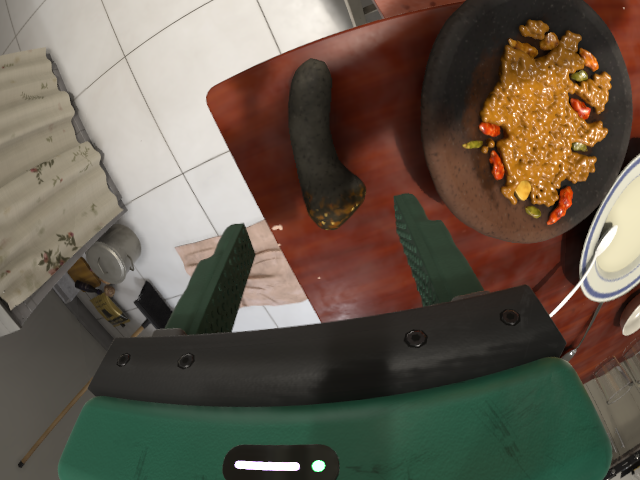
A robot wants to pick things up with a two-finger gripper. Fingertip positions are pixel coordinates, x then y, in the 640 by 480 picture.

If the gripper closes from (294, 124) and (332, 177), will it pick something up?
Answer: No

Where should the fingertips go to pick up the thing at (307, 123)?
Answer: [[282, 152], [345, 133]]

